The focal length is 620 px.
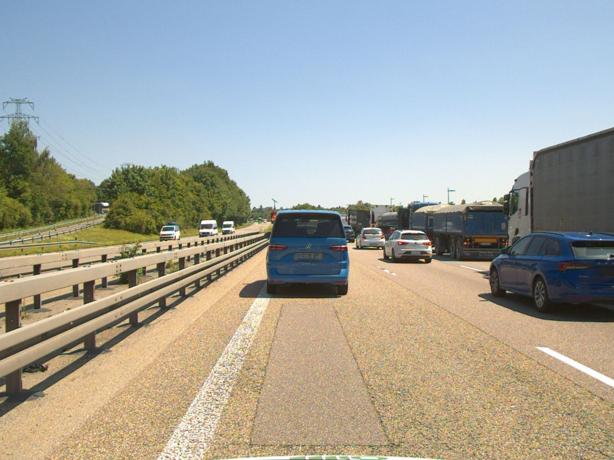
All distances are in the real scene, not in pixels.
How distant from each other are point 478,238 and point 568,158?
1301 cm

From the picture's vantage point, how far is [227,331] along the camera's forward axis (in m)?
9.05

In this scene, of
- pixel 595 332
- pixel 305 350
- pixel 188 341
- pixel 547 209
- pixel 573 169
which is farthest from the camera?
pixel 547 209

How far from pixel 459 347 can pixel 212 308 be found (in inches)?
203

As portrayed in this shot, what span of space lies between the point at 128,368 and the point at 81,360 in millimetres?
728

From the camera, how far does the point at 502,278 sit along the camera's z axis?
14046 millimetres

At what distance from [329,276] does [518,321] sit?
173 inches

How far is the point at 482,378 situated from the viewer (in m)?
6.39

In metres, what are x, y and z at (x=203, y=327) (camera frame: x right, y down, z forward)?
(-1.57, 1.41, 9.40)

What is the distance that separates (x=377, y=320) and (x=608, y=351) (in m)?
3.56

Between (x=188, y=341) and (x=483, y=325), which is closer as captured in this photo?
(x=188, y=341)

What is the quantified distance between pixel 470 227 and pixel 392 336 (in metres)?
22.6

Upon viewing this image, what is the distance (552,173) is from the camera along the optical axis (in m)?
19.1

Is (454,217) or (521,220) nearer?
(521,220)

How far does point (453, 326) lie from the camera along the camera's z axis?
967cm

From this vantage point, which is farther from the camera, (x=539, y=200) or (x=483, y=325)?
(x=539, y=200)

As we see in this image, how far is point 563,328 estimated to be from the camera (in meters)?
9.61

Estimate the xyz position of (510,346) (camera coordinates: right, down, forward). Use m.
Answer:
(2.65, 1.45, 8.10)

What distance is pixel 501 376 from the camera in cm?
647

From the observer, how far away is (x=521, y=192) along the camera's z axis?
21970mm

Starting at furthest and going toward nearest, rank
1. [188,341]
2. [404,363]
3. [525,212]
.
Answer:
[525,212]
[188,341]
[404,363]

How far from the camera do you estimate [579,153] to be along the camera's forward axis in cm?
1731

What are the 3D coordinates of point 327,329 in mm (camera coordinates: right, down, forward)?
(308, 1413, 9281)
